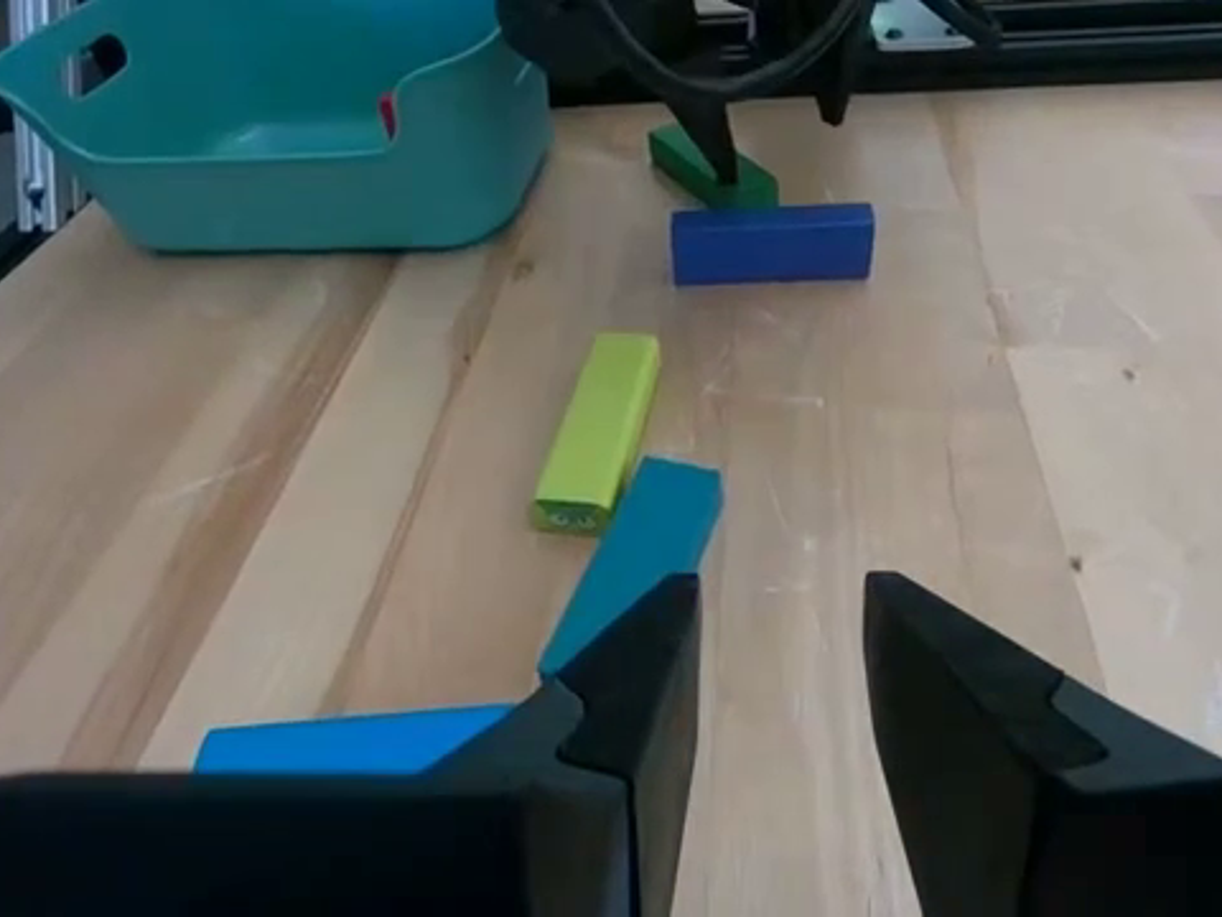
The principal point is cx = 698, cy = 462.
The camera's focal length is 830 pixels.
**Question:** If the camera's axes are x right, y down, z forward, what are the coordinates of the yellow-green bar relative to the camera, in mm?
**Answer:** (-30, -8, 250)

